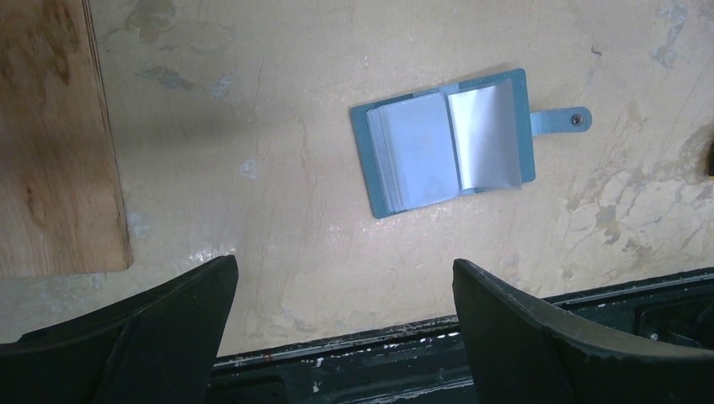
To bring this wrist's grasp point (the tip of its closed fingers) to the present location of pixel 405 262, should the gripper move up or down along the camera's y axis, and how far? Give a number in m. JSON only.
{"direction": "down", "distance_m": 0.033}

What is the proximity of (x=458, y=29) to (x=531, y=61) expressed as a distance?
3.07 inches

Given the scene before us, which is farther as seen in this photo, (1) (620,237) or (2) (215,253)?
(1) (620,237)

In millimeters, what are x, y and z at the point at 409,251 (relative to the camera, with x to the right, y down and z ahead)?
(47, 46, 360)

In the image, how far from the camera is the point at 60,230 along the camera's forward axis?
0.940ft

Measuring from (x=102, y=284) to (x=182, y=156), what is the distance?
0.136 meters

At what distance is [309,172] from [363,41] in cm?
12.1

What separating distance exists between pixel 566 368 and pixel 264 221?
290 millimetres

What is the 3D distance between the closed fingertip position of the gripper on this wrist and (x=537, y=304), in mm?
76

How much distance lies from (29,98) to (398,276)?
13.14 inches

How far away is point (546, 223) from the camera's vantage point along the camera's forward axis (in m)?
0.380

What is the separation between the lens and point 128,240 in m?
0.310

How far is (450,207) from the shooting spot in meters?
0.356

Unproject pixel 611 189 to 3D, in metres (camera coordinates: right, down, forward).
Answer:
(0.267, -0.017, 0.384)

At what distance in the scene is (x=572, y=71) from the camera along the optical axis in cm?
34.4

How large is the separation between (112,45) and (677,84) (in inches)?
20.58

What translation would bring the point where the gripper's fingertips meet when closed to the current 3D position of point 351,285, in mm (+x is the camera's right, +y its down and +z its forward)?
(-3, 55, 210)

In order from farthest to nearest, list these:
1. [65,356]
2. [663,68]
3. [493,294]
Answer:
1. [663,68]
2. [493,294]
3. [65,356]

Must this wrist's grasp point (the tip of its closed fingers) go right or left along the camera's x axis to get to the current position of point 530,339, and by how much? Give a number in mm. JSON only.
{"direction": "right", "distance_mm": 46}

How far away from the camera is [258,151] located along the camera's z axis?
1.022 ft

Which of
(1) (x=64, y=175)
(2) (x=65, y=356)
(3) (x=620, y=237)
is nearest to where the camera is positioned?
(2) (x=65, y=356)

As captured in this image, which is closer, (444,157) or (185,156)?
(185,156)

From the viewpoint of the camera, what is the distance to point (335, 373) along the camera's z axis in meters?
0.375

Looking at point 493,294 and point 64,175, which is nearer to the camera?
point 493,294

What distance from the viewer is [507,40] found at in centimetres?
32.6

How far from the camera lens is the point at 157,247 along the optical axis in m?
0.316

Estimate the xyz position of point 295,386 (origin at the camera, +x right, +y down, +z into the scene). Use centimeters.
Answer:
(-6.9, 18.7, 37.0)
